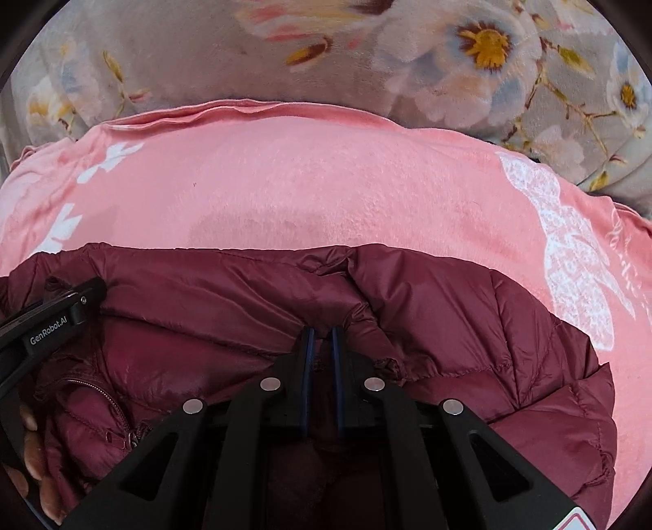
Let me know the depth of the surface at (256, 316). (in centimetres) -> 11.8 centimetres
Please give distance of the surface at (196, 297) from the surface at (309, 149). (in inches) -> 6.1 inches
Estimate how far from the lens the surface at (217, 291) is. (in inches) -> 4.7 inches
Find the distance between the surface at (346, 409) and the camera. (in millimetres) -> 69 millimetres
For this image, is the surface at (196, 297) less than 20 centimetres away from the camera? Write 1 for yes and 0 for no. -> 1
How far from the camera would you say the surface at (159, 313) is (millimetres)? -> 110 millimetres
